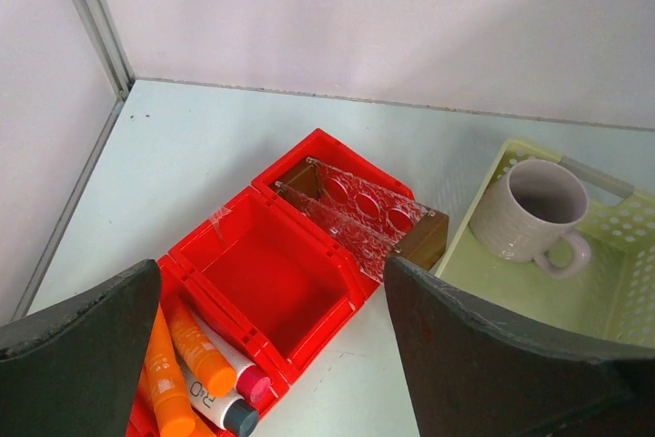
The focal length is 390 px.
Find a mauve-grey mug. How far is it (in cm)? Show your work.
Position in the image: (517, 227)
Endpoints: (520, 261), (562, 168)
Size in the image = sqrt((562 - 520)**2 + (261 - 168)**2) = 102 px
True size ~ 11.8 cm
Depth = focal length * true size / size in the image = 390 * 11.8 / 102 = 45.1 cm
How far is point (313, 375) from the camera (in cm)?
42.0
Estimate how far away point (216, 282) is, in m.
0.467
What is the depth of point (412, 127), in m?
0.605
